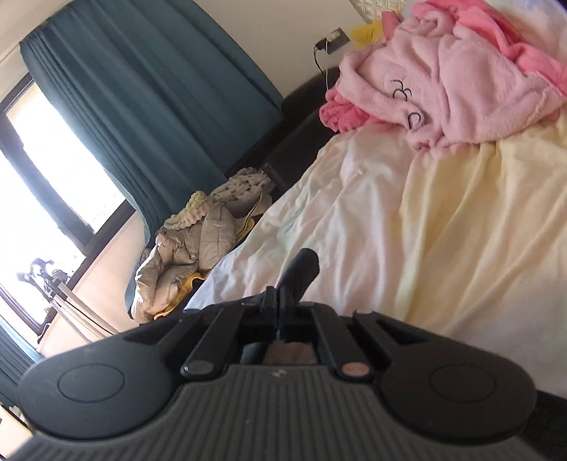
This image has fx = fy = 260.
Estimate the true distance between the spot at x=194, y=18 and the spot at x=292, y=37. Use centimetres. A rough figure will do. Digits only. 76
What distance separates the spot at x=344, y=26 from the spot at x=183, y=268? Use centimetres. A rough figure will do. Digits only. 129
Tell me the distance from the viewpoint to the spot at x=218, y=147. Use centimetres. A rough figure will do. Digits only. 149
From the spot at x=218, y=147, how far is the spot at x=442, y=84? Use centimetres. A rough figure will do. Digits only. 138
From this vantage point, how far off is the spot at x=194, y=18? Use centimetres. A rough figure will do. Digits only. 129
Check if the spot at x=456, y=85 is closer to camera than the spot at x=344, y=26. yep
